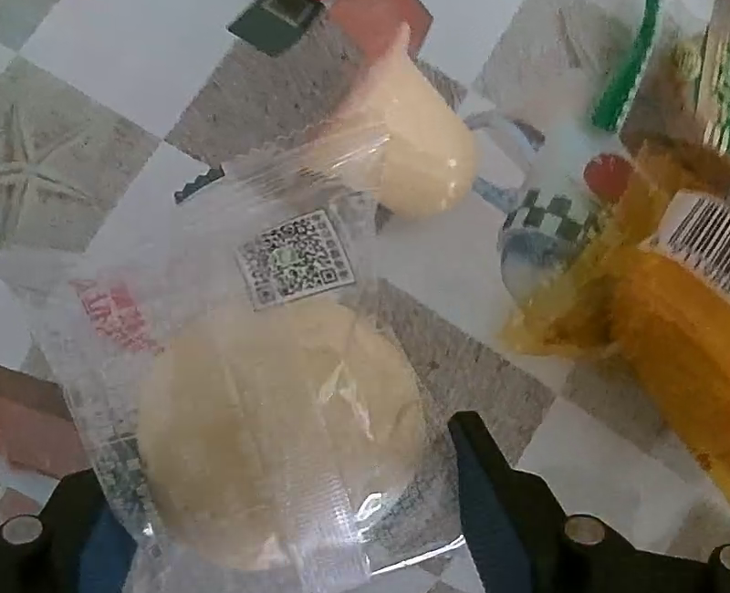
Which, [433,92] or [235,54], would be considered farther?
[235,54]

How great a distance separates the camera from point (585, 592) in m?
0.066

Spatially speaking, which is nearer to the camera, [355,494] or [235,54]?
[355,494]

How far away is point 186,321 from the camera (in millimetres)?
93

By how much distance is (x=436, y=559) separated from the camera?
14.2 cm

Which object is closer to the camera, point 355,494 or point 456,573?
point 355,494

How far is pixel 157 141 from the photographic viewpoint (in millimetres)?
145

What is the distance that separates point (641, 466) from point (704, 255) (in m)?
0.071

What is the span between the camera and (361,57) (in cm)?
15.2

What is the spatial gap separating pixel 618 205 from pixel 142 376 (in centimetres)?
13.6

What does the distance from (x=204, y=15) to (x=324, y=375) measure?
119mm

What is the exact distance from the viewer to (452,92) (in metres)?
0.153

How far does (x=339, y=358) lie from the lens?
0.098 meters

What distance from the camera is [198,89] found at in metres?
0.147

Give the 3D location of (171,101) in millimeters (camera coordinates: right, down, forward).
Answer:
(-54, -56, 146)

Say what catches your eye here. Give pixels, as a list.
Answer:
- clear-wrapped round pastry (281, 427)

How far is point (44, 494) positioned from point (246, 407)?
0.089 metres

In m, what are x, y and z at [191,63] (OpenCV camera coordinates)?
(-0.049, -0.068, 0.148)
